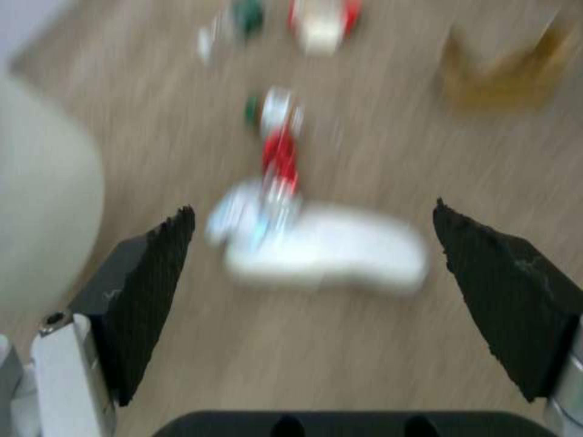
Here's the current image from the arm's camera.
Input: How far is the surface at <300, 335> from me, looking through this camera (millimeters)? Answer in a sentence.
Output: The distance from the camera to the surface at <300, 335> is 396 mm.
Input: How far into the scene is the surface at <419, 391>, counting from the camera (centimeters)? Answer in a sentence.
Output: The z-distance from the camera to the surface at <419, 391> is 34.6 cm.
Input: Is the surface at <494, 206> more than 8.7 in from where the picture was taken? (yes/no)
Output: Yes.
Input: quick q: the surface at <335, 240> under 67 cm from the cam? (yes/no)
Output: Yes.
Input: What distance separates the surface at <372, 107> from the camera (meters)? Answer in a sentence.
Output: The surface at <372, 107> sits 0.559 m from the camera.
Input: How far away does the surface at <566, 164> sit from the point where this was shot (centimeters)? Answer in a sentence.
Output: The estimated depth of the surface at <566, 164> from the camera is 44.3 cm.
